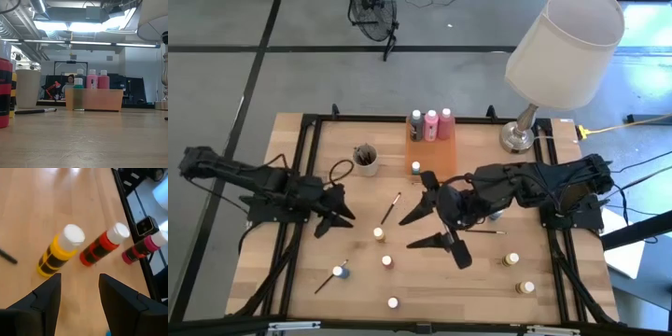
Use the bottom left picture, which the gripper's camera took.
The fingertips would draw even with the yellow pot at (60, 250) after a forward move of 8 centimeters.
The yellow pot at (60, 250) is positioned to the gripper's left.
